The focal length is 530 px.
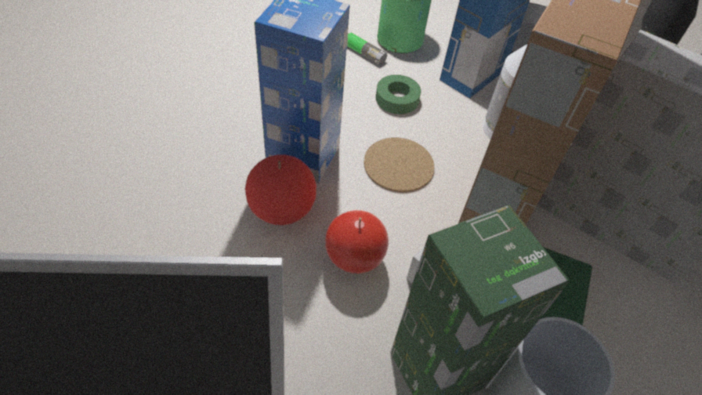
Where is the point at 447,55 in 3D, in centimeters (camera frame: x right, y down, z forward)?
(13.7, -20.2, 75.6)

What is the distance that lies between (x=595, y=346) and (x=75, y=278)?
39.9 centimetres

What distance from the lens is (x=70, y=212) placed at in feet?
1.98

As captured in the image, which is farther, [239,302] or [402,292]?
[402,292]

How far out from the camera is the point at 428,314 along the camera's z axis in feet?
1.34

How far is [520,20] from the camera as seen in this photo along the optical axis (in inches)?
29.21

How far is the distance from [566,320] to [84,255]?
1.229 feet

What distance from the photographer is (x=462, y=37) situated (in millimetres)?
721

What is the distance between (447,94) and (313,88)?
299 millimetres

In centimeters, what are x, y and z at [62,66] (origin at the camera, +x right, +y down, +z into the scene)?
(-41.0, -18.6, 75.6)

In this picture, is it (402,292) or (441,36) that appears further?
(441,36)

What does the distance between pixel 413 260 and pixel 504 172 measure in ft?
0.47

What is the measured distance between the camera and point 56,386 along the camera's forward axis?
383mm

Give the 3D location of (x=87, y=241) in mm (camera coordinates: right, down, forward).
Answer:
(-288, 48, 581)

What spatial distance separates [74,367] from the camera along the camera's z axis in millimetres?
372

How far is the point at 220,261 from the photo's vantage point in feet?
1.08

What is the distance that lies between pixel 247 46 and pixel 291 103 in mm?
293

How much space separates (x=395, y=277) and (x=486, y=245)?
0.23m

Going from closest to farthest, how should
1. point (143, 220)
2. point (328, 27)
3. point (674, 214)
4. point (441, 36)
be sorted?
1. point (328, 27)
2. point (674, 214)
3. point (143, 220)
4. point (441, 36)

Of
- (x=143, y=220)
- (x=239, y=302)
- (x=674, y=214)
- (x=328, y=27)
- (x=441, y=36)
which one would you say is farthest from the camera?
(x=441, y=36)

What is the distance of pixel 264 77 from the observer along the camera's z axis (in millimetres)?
556

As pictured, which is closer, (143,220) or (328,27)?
(328,27)

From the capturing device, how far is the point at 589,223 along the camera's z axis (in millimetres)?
623
